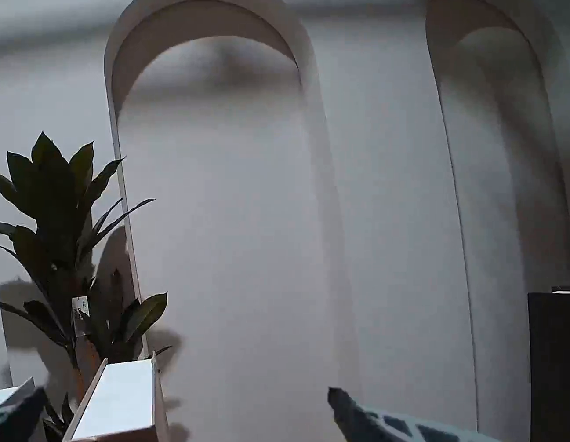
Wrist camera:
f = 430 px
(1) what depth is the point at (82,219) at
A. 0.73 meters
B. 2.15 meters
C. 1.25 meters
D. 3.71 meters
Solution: C
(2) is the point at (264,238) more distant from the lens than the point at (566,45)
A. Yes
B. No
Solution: B
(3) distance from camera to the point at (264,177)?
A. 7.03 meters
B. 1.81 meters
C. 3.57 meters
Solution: B
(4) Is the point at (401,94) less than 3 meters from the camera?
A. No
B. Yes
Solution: B
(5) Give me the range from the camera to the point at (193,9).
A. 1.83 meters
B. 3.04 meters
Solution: A
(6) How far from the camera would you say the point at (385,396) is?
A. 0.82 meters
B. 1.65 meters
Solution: B
